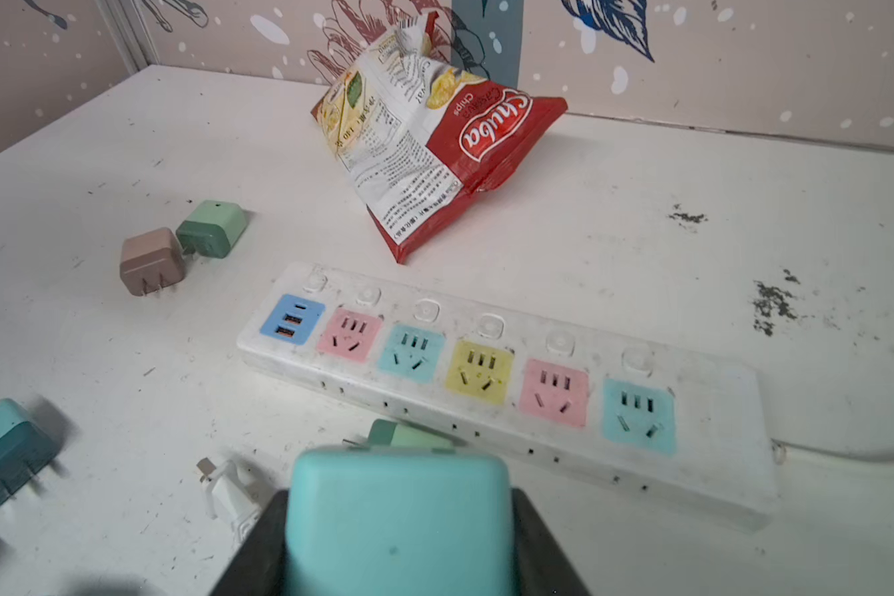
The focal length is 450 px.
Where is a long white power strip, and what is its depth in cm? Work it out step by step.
Pixel: (638, 415)
Opposite edges: (263, 301), (772, 454)
Apparent size = √((772 − 263)² + (454 − 301)²) = 531 px
True size ≈ 29.5 cm
Distance = focal length × true size / apparent size = 450 × 29.5 / 531 = 25.0 cm
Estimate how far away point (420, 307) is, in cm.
29.6
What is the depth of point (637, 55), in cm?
48.7
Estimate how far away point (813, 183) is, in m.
0.390
